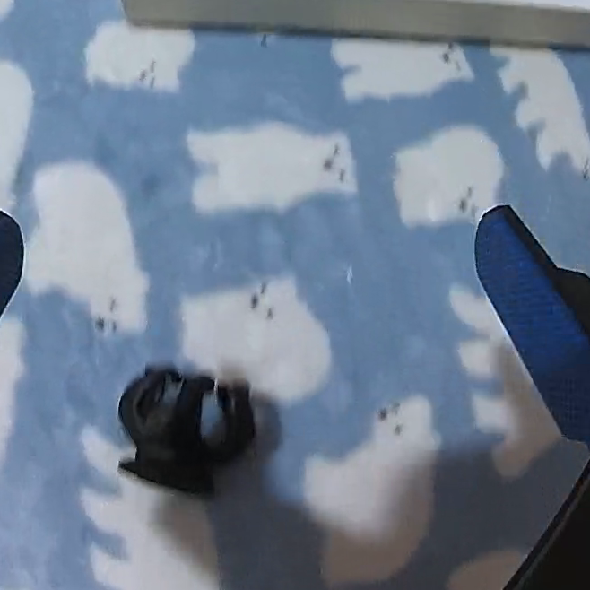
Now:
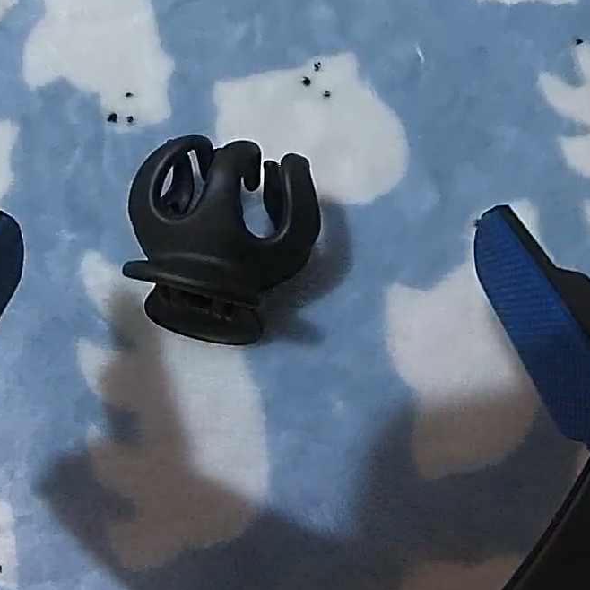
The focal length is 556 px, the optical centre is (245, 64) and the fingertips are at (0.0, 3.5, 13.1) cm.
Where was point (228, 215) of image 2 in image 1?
[190, 426]
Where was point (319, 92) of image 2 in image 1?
[264, 311]
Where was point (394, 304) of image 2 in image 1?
[316, 470]
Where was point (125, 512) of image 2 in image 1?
out of view
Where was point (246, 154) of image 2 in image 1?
[204, 385]
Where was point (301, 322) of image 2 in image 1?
[244, 484]
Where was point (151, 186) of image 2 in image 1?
[135, 404]
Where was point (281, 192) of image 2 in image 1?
[228, 412]
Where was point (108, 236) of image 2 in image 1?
[101, 417]
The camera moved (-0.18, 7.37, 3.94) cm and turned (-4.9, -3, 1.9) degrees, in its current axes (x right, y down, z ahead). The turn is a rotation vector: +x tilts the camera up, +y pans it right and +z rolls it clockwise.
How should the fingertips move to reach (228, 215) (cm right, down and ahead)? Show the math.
In image 1: (190, 426)
Lens distortion: too large to triangulate
Estimated depth ≈ 13.0 cm
Right of the camera = (x - centre x) * depth / focal length = (228 - 245) * 13.0 / 556 = -0.4 cm
Down from the camera = (y - centre y) * depth / focal length = (215 - 64) * 13.0 / 556 = 3.5 cm
From the fingertips = (right, down, depth) - fingertips = (-0.4, 3.5, 13.0) - (0.0, 3.5, 13.1) = (-0.4, 0.0, -0.1) cm
If I closed now, would that point be between the fingertips? yes
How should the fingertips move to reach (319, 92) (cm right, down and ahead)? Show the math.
In image 1: (264, 311)
Lens distortion: too large to triangulate
Estimated depth ≈ 18.1 cm
Right of the camera = (x - centre x) * depth / focal length = (319 - 245) * 18.1 / 556 = 2.4 cm
Down from the camera = (y - centre y) * depth / focal length = (92 - 64) * 18.1 / 556 = 0.9 cm
From the fingertips = (right, down, depth) - fingertips = (2.4, 0.9, 18.1) - (0.0, 3.5, 13.1) = (2.4, -2.6, 5.0) cm
If I closed now, would that point be between the fingertips? no
